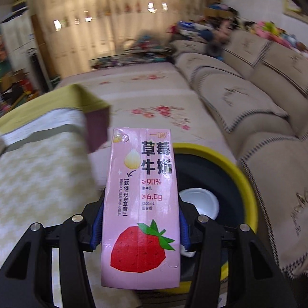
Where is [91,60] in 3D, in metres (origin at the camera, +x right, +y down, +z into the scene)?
(-1.042, -1.648, 1.982)

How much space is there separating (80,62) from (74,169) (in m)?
2.809

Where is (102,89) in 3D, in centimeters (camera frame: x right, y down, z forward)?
(-54.8, -71.6, 142.2)

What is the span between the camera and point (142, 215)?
84mm

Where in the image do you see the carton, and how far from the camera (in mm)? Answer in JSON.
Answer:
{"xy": [141, 203], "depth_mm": 88}

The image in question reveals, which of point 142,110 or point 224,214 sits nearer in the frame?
point 224,214

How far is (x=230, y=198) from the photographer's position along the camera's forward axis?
234 mm

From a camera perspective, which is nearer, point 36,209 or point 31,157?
point 36,209

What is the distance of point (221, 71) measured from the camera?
108.4cm

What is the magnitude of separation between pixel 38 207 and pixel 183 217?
0.564 ft

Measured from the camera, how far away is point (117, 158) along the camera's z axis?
10.4cm

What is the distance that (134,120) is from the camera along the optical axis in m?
1.049

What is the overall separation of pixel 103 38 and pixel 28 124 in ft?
8.697

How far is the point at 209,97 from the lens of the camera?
0.992 m

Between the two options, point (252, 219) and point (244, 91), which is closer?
point (252, 219)

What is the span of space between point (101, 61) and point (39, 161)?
8.143ft

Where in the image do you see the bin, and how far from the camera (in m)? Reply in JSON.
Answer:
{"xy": [242, 179], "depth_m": 0.211}

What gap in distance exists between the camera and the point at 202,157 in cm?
25.4

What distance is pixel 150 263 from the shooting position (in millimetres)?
68
